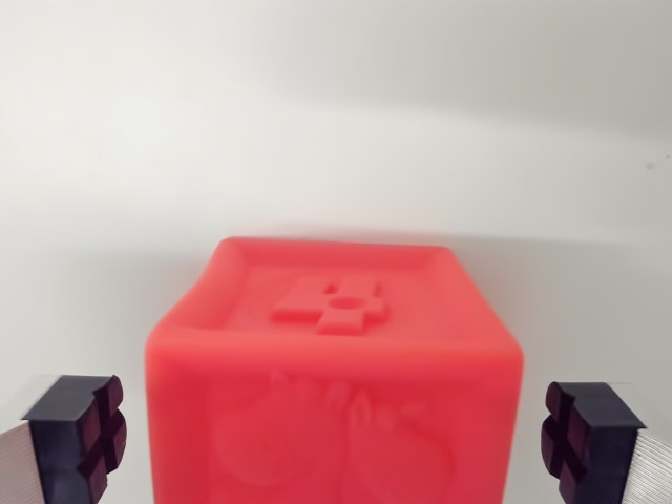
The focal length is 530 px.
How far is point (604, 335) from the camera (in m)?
0.13
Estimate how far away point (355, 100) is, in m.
0.11
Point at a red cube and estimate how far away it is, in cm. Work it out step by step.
Pixel: (322, 373)
Opposite edges: (147, 371), (521, 371)
Span in pixels = 521 - 147 = 374 px
True span ~ 5.3 cm
Distance from the camera = focal length * true span / span in pixels = 530 * 5.3 / 374 = 7.5 cm
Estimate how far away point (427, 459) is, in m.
0.08
